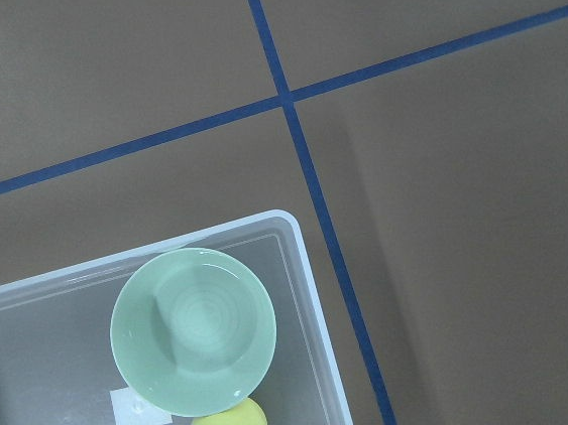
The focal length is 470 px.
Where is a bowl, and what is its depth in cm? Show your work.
Location: (195, 324)
Opposite edges: (127, 281), (260, 381)
Size in pixels = √((260 - 127)² + (381 - 281)²) = 166 px
Physical size ≈ 12.4 cm
Depth = focal length · physical size / size in pixels = 470 · 12.4 / 166 = 35.1 cm
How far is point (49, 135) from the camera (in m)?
0.398
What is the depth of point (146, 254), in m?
0.310
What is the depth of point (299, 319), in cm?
38.2
